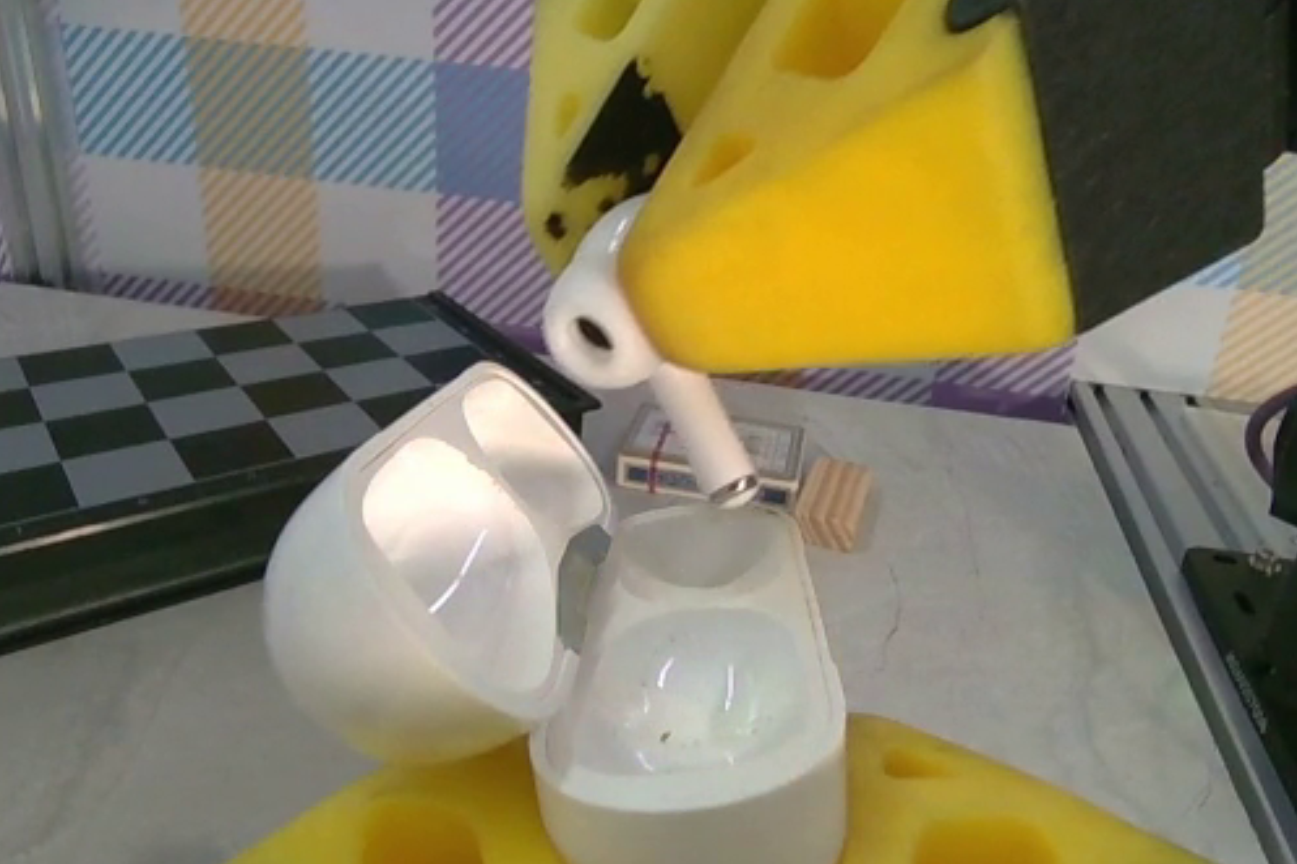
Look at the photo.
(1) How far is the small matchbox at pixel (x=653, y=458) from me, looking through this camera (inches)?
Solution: 19.6
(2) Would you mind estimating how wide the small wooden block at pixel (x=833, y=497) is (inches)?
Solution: 1.2
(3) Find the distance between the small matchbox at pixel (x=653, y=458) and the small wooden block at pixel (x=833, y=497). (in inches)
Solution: 3.5
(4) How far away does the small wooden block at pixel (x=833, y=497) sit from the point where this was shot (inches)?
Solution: 19.1
